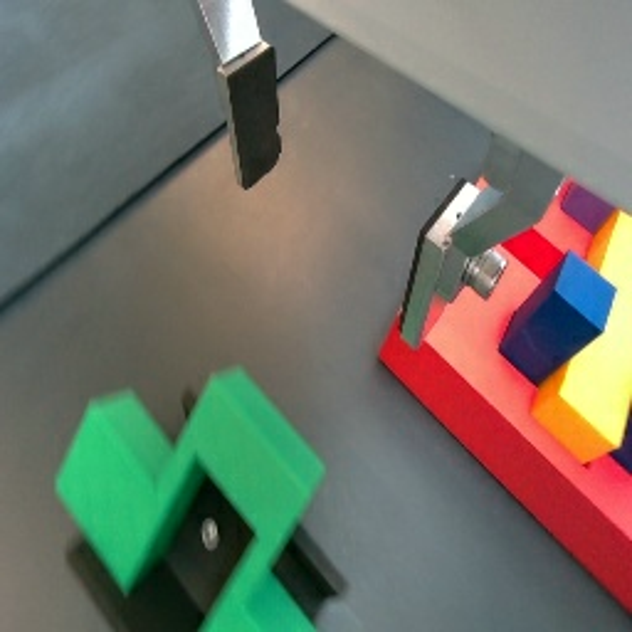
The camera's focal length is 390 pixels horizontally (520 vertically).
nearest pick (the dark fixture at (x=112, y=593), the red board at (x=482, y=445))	The dark fixture.
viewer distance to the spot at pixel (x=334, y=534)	251 millimeters.
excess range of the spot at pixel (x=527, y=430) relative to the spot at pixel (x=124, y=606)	47 millimeters.
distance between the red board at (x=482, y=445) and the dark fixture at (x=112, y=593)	237 millimeters.
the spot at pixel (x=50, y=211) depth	284 millimeters.
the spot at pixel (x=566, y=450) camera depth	238 millimeters.
